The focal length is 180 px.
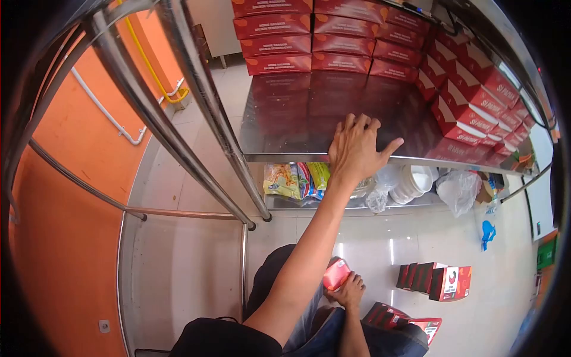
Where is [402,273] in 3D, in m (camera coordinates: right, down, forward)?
(0.512, 0.389, 0.617)

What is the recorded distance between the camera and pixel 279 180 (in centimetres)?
64.5

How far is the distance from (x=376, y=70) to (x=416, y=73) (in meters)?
0.152

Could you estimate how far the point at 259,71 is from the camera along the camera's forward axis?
0.429 metres

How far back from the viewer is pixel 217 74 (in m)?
1.257

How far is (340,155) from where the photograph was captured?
1.001ft

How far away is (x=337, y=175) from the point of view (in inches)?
11.62

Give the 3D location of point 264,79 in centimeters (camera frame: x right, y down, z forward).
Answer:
(-6.0, -29.8, 45.5)

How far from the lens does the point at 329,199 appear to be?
0.292m

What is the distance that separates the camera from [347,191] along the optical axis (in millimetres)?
286

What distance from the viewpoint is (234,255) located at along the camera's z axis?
2.394 feet

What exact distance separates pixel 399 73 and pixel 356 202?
50.0 cm

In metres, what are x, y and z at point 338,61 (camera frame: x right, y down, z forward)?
(0.146, -0.343, 0.410)

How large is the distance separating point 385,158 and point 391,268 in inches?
26.48

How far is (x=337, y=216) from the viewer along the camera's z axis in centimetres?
28.3
